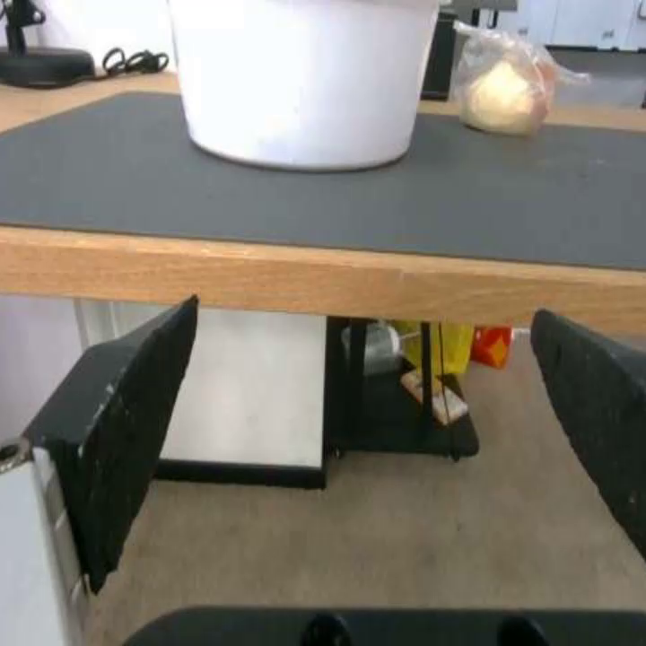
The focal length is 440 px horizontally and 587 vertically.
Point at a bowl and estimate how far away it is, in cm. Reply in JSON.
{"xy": [301, 82], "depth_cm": 28.6}
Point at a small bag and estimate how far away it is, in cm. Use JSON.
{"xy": [502, 93], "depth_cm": 46.4}
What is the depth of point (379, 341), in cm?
139.6
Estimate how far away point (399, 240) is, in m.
0.240
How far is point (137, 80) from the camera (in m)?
0.679
